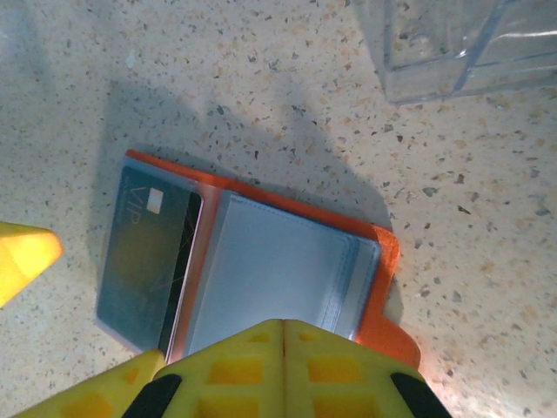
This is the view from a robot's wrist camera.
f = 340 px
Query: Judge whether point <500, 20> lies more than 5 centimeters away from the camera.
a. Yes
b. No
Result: a. Yes
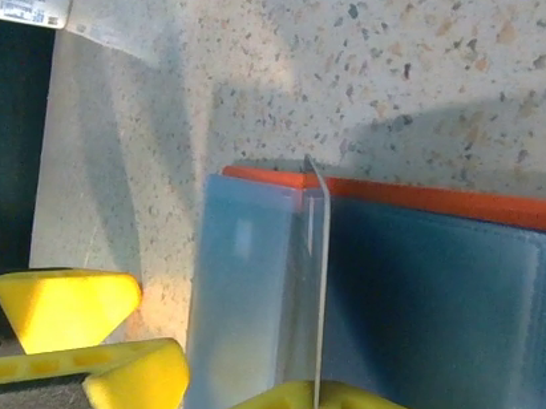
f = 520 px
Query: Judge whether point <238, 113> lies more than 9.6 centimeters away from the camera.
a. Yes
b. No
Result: a. Yes
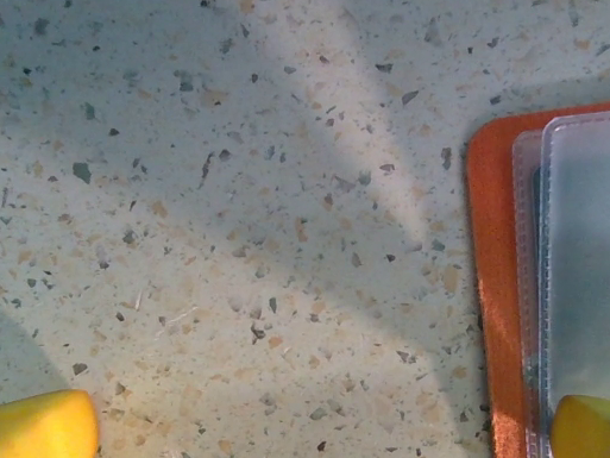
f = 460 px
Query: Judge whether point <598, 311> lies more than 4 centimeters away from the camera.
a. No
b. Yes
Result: b. Yes
